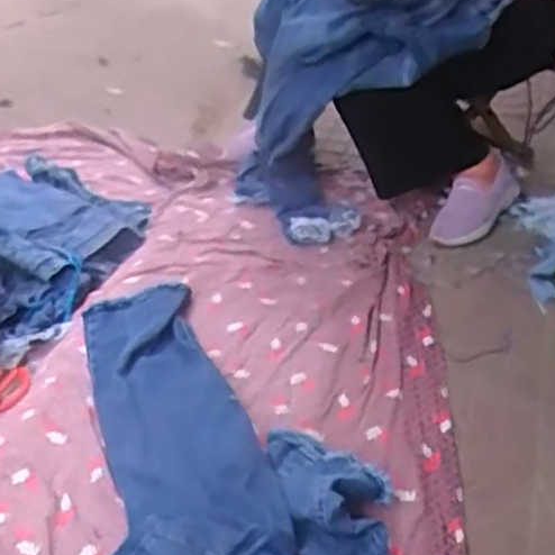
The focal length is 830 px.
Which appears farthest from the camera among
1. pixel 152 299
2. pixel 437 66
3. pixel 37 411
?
pixel 437 66

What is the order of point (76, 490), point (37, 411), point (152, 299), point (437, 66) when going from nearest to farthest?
1. point (76, 490)
2. point (37, 411)
3. point (152, 299)
4. point (437, 66)

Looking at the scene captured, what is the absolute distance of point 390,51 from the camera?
141.5cm

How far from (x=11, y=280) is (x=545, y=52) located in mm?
1106

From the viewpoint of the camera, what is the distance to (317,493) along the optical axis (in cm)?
95.9

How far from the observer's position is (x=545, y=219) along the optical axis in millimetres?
1614

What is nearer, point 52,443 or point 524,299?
point 52,443

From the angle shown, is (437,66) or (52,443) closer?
(52,443)

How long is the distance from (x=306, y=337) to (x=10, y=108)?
125.6 cm

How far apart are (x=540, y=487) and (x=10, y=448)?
0.702 metres

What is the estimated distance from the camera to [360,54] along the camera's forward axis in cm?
141.5

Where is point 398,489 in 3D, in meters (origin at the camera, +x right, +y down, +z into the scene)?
(0.152, 0.267, 1.033)

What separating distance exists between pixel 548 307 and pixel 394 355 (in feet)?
1.083

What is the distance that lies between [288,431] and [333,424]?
7.2 centimetres

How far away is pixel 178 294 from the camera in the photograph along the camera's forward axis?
1.322 m

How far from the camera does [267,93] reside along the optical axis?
153.9cm

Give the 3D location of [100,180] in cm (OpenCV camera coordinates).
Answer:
(-39.1, -21.4, 185.8)

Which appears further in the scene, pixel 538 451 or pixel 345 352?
pixel 345 352

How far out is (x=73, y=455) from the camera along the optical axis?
109.3 cm

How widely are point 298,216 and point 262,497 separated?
0.641 metres

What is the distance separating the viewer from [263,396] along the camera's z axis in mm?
1186

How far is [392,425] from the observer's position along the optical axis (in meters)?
1.143

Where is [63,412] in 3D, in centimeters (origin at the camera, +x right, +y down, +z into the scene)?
(-29.7, 18.8, 115.6)
